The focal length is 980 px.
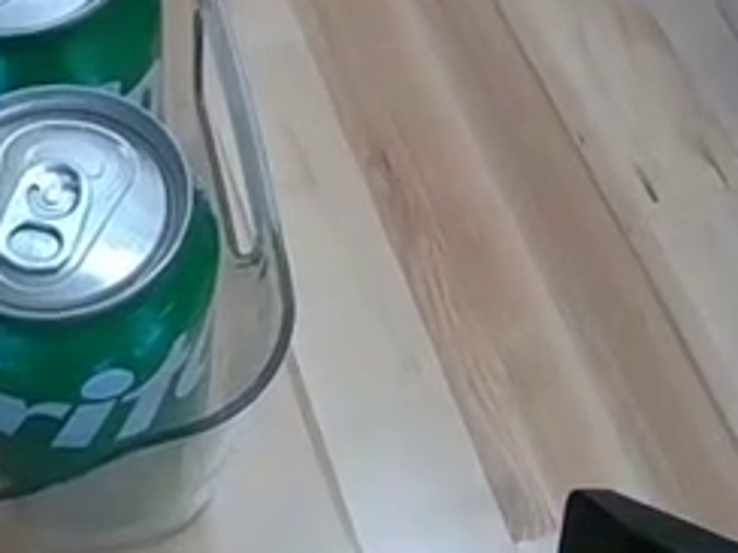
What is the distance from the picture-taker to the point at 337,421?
1.009ft

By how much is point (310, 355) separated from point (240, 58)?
12.3cm

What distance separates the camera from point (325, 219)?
0.34m

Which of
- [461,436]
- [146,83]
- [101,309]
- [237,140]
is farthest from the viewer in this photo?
[237,140]

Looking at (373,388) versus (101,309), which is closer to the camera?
(101,309)

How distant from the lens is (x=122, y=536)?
0.28m

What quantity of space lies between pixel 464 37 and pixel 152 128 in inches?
8.72

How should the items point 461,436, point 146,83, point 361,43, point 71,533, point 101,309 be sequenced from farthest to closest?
1. point 361,43
2. point 461,436
3. point 71,533
4. point 146,83
5. point 101,309

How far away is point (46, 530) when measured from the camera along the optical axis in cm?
27.4

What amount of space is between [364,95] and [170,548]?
0.18m

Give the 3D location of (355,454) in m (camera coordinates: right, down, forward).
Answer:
(-0.005, 0.055, 0.303)

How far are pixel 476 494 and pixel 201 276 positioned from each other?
142 mm

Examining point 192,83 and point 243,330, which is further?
point 192,83

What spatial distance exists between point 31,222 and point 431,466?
0.16 m

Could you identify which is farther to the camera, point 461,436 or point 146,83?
point 461,436

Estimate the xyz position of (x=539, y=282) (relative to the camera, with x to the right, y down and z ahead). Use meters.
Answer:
(0.054, 0.003, 0.345)

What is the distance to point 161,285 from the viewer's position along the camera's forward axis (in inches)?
7.17

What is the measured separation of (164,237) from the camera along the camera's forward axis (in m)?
0.19

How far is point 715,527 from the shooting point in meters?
0.31

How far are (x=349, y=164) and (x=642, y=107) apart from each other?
11.0 cm

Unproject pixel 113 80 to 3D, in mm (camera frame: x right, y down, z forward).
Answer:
(-59, -45, 223)

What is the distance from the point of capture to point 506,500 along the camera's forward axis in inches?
11.97

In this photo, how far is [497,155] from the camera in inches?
14.57
